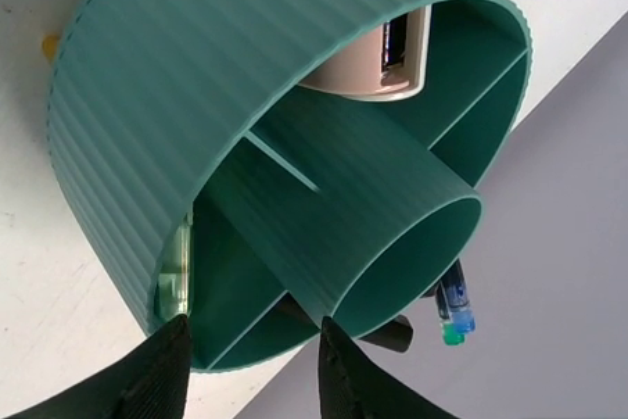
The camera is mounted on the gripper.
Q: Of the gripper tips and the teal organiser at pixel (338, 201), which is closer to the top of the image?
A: The teal organiser at pixel (338, 201).
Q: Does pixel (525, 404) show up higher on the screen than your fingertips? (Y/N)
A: N.
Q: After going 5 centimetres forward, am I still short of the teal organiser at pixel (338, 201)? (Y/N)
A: N.
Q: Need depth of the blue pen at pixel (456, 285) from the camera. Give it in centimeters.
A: 22.1 centimetres.
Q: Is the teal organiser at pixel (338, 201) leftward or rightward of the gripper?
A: Right.
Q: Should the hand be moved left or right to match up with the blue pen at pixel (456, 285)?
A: Right.
